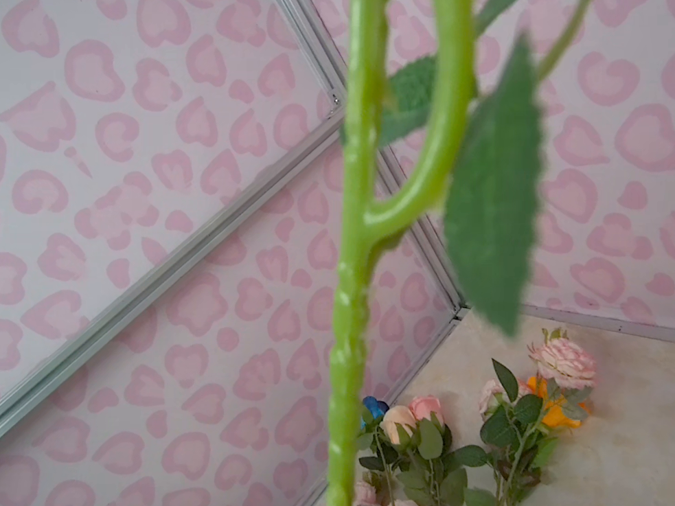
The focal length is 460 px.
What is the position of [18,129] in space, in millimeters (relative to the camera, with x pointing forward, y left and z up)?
(564, 388, 140)

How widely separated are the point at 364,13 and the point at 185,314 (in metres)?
0.660

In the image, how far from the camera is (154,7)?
0.635m

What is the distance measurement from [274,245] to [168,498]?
0.389 m

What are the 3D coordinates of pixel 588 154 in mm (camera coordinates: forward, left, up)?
(543, -291, 106)

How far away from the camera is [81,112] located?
0.596 meters

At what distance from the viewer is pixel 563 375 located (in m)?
0.518

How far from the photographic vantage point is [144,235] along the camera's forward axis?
638 millimetres

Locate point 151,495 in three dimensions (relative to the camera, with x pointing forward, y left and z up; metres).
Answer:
(0.656, 0.273, -0.332)

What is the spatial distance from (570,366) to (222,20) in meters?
0.632

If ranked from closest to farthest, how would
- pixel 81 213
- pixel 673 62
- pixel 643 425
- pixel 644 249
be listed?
pixel 673 62, pixel 643 425, pixel 644 249, pixel 81 213

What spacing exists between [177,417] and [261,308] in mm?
194

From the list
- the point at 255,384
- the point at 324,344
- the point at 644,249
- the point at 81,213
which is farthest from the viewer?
the point at 324,344

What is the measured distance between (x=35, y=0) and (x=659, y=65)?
0.690 meters

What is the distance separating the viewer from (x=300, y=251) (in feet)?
2.485

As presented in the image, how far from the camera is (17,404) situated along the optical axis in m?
0.549

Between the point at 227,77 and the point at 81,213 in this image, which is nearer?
the point at 81,213

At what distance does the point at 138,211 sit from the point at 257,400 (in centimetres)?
32.7

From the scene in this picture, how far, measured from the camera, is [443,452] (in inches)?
24.09

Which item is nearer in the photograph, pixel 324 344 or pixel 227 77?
pixel 227 77

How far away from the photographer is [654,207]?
522 mm

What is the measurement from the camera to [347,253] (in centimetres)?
6.9

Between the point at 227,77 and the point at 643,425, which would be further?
the point at 227,77
